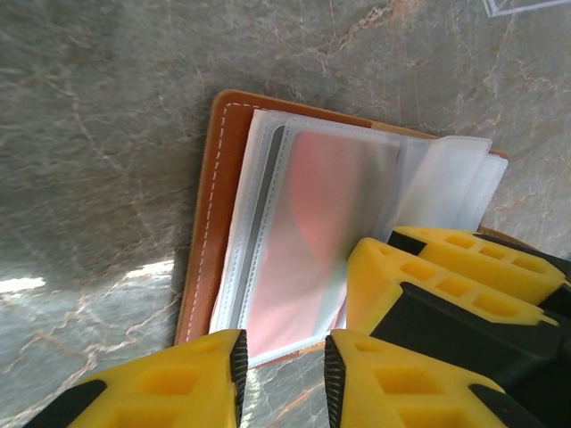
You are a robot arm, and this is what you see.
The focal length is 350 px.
How do the spot at pixel (365, 390) and the spot at pixel (289, 283) compare, which is closer to the camera?
the spot at pixel (365, 390)

Please report the distance between the lens and the spot at pixel (253, 288). In cm, please.
12.1cm

Report the point-to-point distance between the spot at pixel (253, 288) and the spot at pixel (301, 47). In cm, please.
7.8cm

Taking depth into account, what's the distance between the spot at pixel (415, 327) and the spot at pixel (357, 67) (cm)?
8.4cm

Depth estimate for the spot at pixel (357, 67), please. In cm, please.
11.6cm

